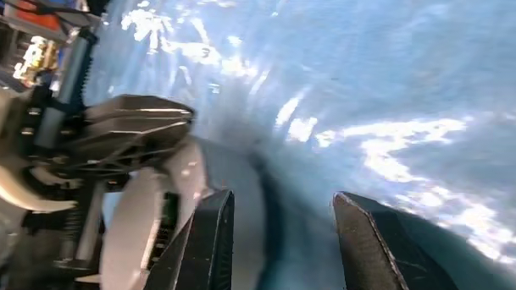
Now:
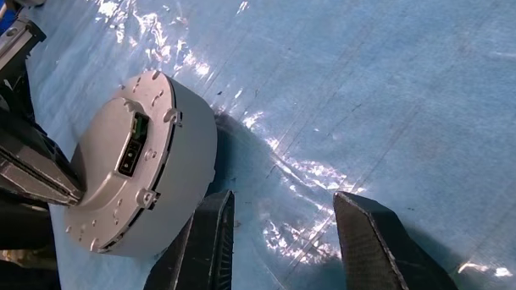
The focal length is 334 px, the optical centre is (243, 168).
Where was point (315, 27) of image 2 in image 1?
[365, 45]
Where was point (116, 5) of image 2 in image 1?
[147, 39]
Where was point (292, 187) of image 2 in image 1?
hidden
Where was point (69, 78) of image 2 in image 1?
hidden
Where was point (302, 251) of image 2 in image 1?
out of view
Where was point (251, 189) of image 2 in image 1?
[311, 276]
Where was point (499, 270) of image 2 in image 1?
out of view
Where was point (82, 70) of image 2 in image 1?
hidden
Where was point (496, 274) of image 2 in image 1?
out of view
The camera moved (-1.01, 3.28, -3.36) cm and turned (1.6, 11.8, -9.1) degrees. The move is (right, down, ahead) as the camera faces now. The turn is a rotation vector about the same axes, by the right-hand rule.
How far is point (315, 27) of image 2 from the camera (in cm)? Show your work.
Same point in image 1: (365, 45)
Lens distortion: small
With the camera's turn undone = (365, 45) rotated by (-1.6, -11.8, 9.1) degrees = (307, 76)
Shift in y = 76 - 27 = 49 px
Pixels from centre = 76 - 168 = -92 px
Depth = (focal length × move down - pixels from centre × move ahead) / shift = (334 × 3.28 - (-92) × (-3.36)) / 49 = (1095.52 - 309.12) / 49 = 786.4 / 49 = 16.0 cm
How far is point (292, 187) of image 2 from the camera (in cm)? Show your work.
Same point in image 1: hidden, so can't triangulate
Depth by eye ≈ 13.7 cm
